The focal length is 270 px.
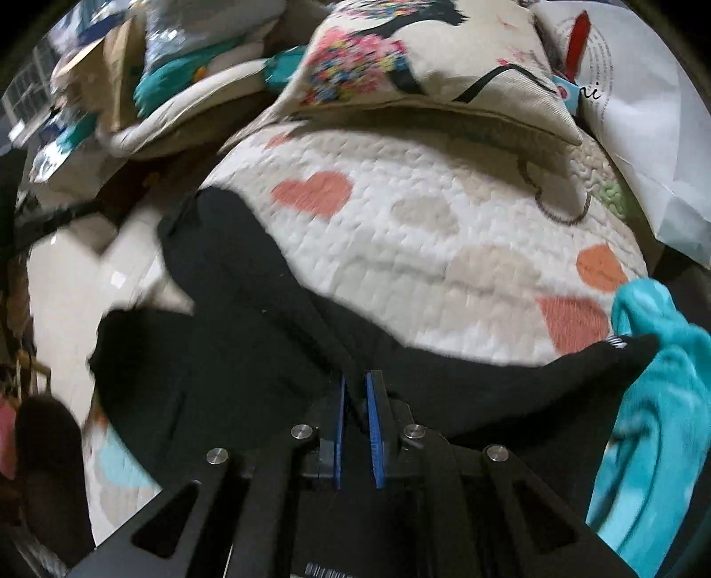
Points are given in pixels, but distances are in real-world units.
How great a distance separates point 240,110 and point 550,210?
1.686ft

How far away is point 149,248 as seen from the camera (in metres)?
0.733

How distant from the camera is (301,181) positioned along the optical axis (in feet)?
0.985

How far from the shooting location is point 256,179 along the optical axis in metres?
0.310

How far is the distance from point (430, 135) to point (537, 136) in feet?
0.598

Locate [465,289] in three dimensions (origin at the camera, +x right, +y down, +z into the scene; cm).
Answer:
(10.5, -1.5, 23.7)

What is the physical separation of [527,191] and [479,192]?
0.237 ft

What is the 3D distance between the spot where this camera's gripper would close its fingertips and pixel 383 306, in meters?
0.118

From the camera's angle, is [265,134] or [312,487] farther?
[265,134]

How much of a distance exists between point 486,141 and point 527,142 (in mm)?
75

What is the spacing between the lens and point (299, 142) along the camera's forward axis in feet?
1.045

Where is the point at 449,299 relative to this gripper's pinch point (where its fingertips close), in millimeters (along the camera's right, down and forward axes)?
(87, -42, 106)

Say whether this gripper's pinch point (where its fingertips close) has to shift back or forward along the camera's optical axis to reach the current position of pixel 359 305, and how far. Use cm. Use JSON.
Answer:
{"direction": "forward", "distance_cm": 11.0}

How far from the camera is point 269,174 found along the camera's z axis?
31.1 cm

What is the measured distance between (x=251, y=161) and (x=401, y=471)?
395 millimetres

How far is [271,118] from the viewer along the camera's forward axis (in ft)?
1.201

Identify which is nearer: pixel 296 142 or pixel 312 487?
pixel 312 487

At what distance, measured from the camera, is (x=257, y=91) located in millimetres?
348

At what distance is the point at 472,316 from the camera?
0.227m

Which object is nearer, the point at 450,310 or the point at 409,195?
the point at 450,310

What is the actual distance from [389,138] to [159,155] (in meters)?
0.504

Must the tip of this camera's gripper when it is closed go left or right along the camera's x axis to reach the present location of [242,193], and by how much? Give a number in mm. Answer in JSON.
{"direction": "left", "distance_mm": 137}

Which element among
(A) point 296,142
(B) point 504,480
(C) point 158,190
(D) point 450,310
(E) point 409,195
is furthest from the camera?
(C) point 158,190

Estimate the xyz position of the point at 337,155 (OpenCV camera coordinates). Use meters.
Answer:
(-0.017, -0.190, 0.307)

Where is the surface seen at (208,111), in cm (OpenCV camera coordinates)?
(-25.3, -34.5, 34.1)

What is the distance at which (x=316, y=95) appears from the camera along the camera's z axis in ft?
0.881

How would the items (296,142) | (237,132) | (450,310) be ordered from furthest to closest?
(237,132), (296,142), (450,310)
